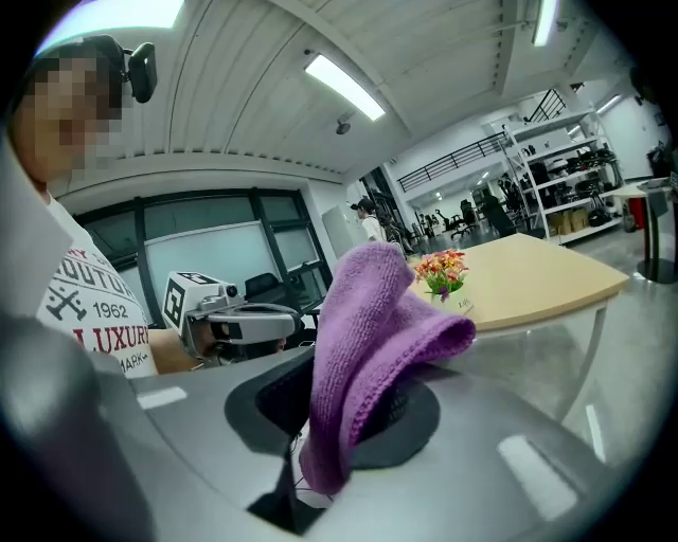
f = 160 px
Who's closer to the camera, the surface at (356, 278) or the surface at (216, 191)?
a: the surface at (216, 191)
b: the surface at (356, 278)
b
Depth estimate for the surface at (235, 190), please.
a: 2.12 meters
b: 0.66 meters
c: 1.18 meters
a
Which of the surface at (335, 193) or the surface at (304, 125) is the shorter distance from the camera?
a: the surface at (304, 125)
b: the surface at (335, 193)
a
